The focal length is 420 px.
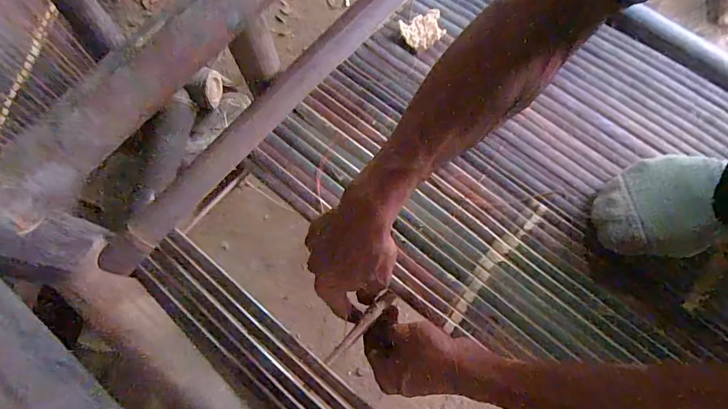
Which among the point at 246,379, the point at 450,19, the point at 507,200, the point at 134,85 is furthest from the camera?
the point at 134,85

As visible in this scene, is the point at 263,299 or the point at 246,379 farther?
the point at 263,299

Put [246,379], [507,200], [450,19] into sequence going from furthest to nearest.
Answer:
[450,19]
[507,200]
[246,379]

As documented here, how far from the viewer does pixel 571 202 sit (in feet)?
1.50

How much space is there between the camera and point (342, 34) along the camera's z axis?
0.53 metres

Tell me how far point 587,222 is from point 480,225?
0.11 m

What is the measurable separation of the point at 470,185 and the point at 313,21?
24.97 inches

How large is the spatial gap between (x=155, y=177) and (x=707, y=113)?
832mm

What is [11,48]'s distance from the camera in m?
0.56

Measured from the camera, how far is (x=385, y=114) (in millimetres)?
496

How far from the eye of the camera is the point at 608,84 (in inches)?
19.68

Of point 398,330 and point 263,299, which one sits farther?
point 263,299

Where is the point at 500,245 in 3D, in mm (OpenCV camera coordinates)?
(143, 43, 444)

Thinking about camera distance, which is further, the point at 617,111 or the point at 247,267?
the point at 247,267

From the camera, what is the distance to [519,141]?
1.578 ft

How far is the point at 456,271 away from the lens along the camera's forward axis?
0.44m

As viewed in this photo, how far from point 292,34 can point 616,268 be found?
2.473 ft

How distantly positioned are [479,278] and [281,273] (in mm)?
454

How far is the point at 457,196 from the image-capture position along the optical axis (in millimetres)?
460

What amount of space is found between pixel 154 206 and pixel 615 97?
73.4cm

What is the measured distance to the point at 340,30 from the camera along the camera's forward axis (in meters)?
0.53

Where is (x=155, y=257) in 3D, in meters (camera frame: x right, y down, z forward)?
(-0.220, 0.056, 0.447)

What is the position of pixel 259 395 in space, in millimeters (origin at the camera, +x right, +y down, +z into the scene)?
(-100, 182, 404)
